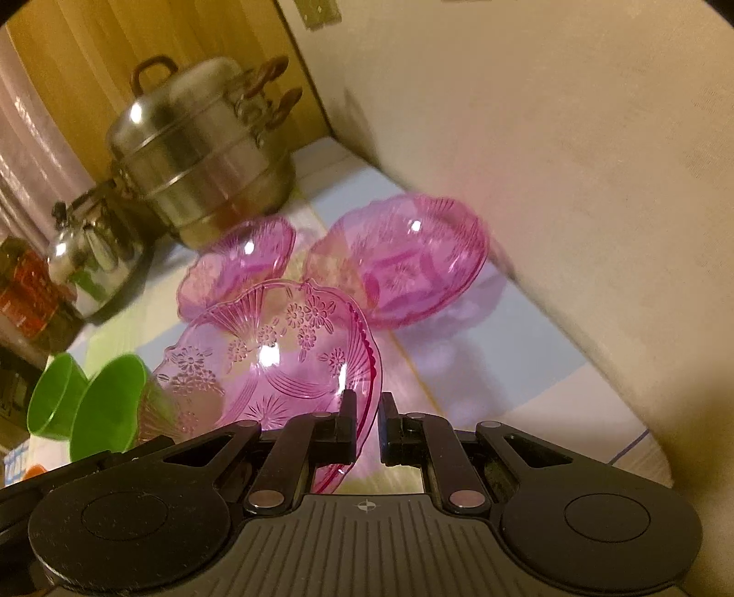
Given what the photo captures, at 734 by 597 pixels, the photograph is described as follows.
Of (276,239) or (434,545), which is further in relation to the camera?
(276,239)

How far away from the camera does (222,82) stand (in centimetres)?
35.6

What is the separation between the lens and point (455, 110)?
0.241 m

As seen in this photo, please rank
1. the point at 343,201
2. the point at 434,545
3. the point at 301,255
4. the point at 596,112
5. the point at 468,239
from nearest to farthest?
the point at 434,545, the point at 596,112, the point at 468,239, the point at 301,255, the point at 343,201

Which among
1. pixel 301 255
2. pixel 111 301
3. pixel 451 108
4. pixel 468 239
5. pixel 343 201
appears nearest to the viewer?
pixel 451 108

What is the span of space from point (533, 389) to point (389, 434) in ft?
0.625

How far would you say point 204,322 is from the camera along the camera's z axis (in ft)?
0.690

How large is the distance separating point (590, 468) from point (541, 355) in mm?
211

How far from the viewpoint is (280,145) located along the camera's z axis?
478 mm

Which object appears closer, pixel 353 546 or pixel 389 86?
pixel 353 546

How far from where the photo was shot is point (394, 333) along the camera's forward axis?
1.019 ft

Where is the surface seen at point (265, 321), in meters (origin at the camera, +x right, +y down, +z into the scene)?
(-0.059, 0.001, 0.205)

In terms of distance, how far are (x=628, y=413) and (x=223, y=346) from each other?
11.54 inches

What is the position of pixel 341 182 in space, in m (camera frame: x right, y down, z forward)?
(-0.034, -0.216, 0.514)

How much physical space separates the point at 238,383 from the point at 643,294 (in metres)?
0.253

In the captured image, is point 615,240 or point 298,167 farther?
point 298,167

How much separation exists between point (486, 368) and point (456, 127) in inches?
8.06

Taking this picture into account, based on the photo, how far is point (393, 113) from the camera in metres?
0.357

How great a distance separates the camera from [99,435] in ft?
0.962

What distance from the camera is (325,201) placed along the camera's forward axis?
494mm

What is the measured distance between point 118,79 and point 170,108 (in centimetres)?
29.5

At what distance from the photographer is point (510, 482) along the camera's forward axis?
0.207ft

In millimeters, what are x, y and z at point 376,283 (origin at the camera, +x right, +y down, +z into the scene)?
(14, -37, 353)
